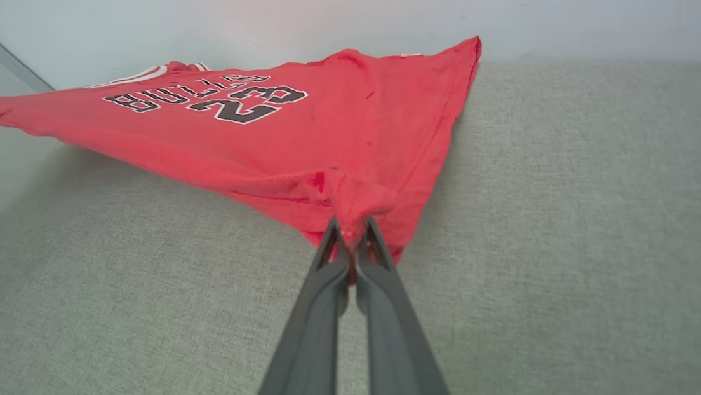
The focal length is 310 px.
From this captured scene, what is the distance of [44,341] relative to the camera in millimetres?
206

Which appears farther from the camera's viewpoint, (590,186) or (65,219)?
(65,219)

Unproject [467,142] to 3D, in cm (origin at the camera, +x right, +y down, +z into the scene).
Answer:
(8.8, -4.1, 23.9)

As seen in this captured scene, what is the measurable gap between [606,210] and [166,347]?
28.2 cm

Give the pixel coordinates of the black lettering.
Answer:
[246,114]

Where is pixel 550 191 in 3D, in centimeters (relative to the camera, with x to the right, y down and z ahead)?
(13.0, -0.4, 20.3)

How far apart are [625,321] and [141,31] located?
69.5 cm

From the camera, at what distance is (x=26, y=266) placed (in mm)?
249

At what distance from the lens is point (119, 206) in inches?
10.54

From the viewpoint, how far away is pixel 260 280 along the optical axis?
19.7cm

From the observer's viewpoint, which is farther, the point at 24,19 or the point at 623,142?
the point at 24,19

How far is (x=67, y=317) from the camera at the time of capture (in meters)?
0.212

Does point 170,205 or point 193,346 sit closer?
point 193,346

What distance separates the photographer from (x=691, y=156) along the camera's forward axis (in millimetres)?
200

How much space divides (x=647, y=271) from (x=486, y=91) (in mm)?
176

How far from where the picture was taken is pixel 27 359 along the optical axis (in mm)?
201

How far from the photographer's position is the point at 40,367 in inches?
7.72

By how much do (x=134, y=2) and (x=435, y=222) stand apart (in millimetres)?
570
